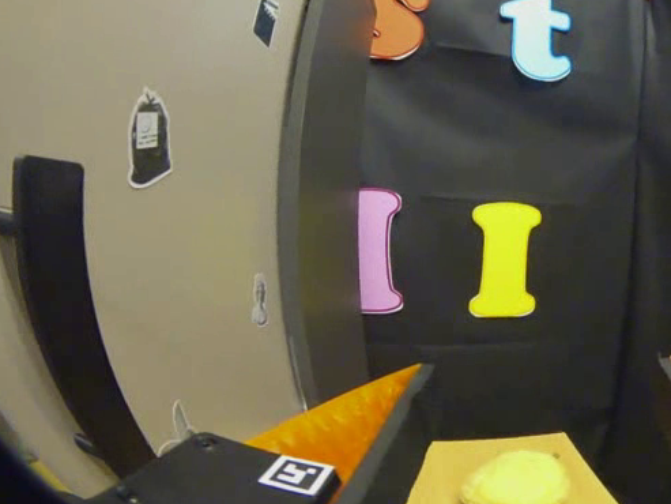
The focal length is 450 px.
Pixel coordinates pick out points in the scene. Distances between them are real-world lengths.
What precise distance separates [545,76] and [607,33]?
23.0 centimetres

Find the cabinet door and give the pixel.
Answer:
(132, 119)

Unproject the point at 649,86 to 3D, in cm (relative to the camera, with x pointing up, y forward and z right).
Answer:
(42.8, 73.3, 69.7)

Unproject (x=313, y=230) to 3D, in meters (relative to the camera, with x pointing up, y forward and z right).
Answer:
(0.023, 0.456, -0.023)

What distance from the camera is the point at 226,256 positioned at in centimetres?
31.8

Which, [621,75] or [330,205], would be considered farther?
[621,75]

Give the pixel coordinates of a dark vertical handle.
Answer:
(64, 309)

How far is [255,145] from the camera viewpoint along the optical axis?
34.9 centimetres

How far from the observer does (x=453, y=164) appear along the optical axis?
0.893 meters

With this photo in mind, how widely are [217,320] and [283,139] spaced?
19.5 centimetres

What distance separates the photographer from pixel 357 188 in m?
0.679

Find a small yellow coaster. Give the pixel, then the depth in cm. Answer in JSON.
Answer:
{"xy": [515, 485], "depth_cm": 53.3}

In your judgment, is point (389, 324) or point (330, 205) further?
point (389, 324)

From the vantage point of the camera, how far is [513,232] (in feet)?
2.975

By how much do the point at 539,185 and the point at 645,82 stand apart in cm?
39.9

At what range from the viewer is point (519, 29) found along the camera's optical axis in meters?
0.801

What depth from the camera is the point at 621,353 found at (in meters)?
0.919

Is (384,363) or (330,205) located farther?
(384,363)

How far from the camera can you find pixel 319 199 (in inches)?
18.45

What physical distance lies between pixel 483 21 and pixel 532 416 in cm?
112.3
